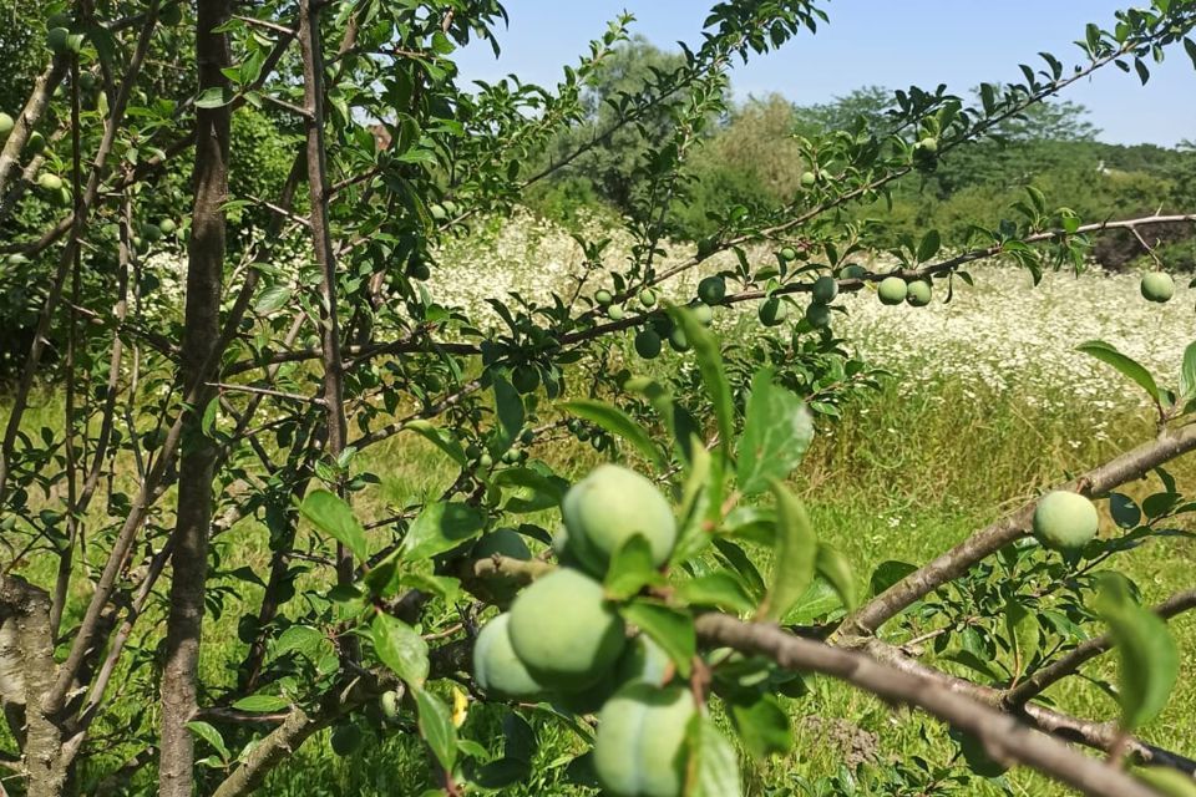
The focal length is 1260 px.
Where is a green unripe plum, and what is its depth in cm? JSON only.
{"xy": [566, 630], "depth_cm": 38.7}
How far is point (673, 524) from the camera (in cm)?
41.6
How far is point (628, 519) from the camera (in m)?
0.399
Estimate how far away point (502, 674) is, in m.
0.454
